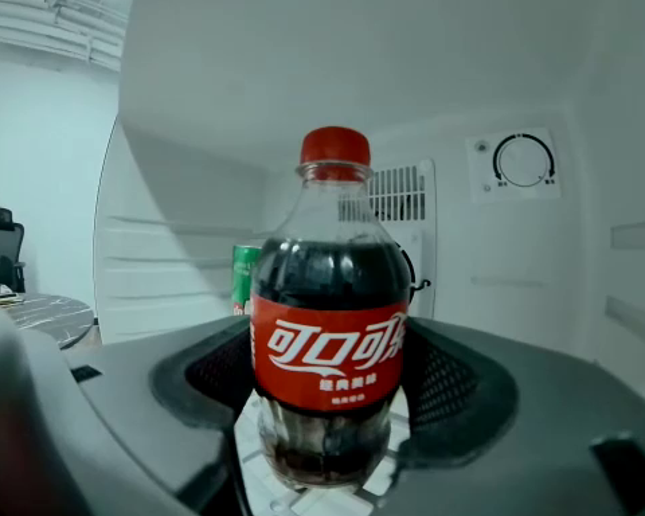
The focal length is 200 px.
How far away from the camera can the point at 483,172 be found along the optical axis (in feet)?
0.380

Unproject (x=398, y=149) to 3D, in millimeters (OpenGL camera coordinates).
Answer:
(67, 94, -155)

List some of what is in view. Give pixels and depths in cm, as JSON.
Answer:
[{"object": "cola bottle", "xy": [331, 331], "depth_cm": 5.7}]

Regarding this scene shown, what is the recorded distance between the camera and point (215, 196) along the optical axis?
8.95 inches

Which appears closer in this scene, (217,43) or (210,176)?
(217,43)

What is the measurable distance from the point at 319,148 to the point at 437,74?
97 millimetres

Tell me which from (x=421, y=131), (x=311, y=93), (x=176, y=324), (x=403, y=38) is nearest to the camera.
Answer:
(x=403, y=38)

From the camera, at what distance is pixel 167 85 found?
0.095 m

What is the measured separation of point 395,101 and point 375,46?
51mm

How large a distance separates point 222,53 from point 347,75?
78 mm

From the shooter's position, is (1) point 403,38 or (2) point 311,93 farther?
(2) point 311,93

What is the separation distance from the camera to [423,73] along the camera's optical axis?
0.080 metres

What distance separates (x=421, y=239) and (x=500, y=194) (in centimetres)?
6.9

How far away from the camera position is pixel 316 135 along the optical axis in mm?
65

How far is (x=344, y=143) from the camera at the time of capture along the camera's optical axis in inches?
2.55

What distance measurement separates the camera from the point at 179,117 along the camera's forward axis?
136 mm

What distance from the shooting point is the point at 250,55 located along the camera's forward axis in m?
0.078

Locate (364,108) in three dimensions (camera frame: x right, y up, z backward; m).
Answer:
(0.032, 0.112, -0.125)
